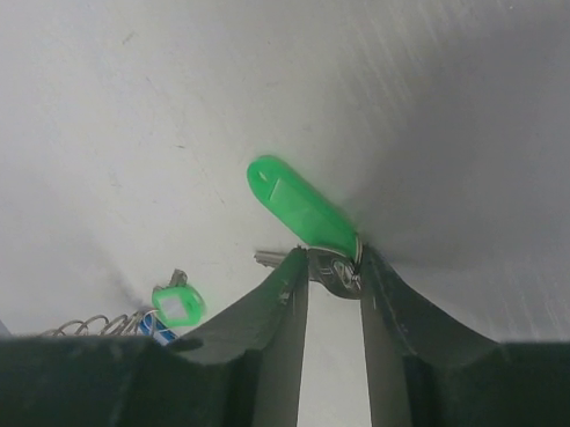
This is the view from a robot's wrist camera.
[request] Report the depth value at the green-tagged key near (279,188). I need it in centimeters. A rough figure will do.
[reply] Its depth is about 15 centimeters.
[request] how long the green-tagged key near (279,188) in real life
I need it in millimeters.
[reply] Roughly 48 millimeters.
